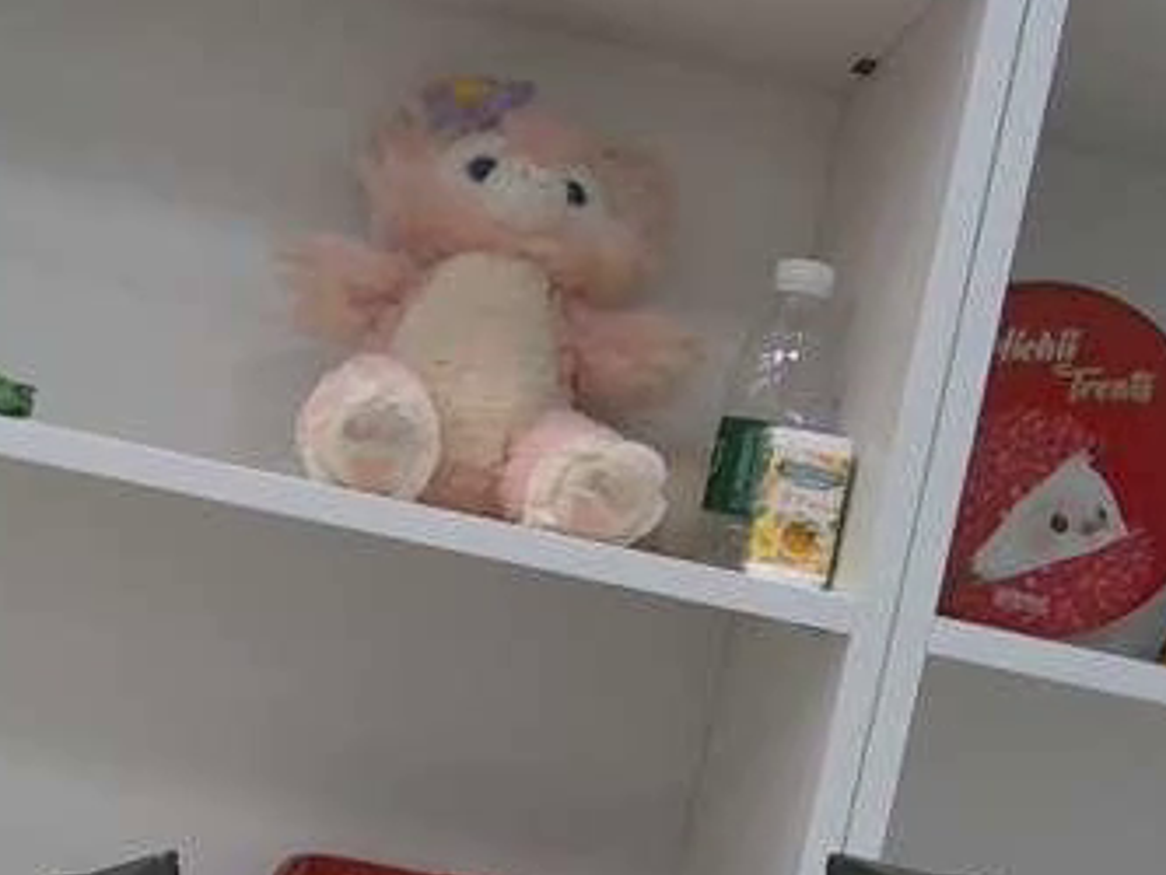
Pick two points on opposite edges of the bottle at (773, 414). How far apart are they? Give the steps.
True size: about 6.3 cm
Edges: (723, 406), (837, 426)
Size in the image = sqrt((837 - 723)^2 + (426 - 406)^2) = 116 px
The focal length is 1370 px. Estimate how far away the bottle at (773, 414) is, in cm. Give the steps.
Depth = focal length * true size / size in the image = 1370 * 6.3 / 116 = 74.4 cm
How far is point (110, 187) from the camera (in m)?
0.88
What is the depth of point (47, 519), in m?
0.89
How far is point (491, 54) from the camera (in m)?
0.88
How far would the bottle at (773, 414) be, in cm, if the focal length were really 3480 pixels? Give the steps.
Depth = focal length * true size / size in the image = 3480 * 6.3 / 116 = 189.0 cm
